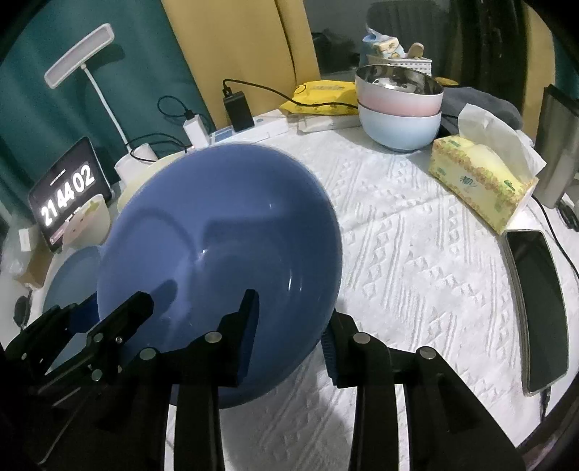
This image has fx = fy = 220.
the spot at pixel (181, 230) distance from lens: 175 mm.
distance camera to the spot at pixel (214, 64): 292 mm.
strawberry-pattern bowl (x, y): Not in frame.
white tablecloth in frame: Yes.
